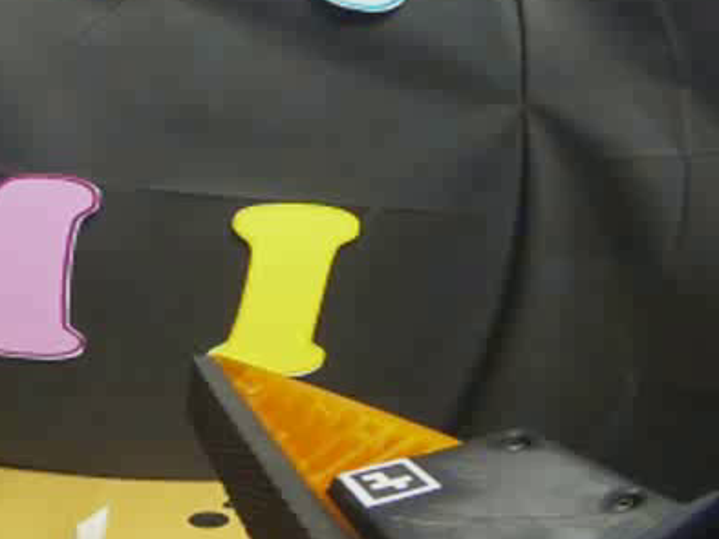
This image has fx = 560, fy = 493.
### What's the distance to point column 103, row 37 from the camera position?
56.6 cm.

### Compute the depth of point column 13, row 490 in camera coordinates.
65.9 cm.

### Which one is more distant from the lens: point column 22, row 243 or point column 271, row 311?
Point column 271, row 311.

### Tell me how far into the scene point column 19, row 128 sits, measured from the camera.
53.8 cm.

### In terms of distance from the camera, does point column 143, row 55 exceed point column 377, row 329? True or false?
False.

